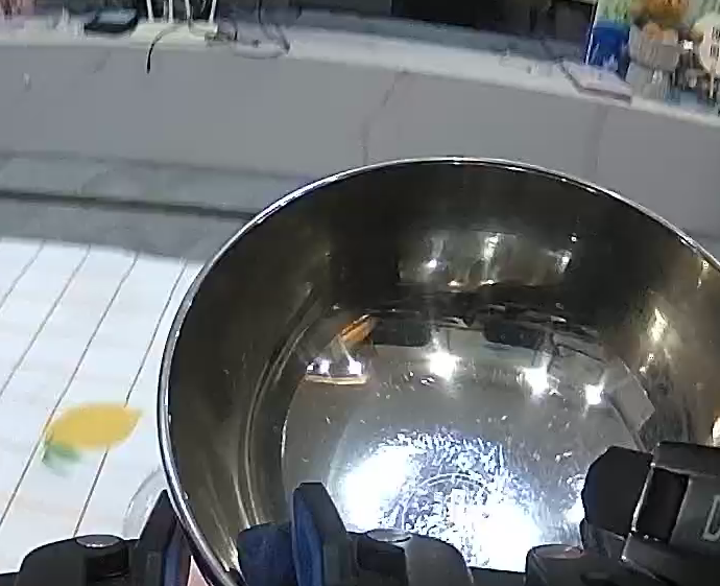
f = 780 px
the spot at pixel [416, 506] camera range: 17.0 cm
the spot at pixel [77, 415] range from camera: 51.3 cm
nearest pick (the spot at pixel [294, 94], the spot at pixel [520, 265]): The spot at pixel [520, 265]
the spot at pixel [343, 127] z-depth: 172.4 cm
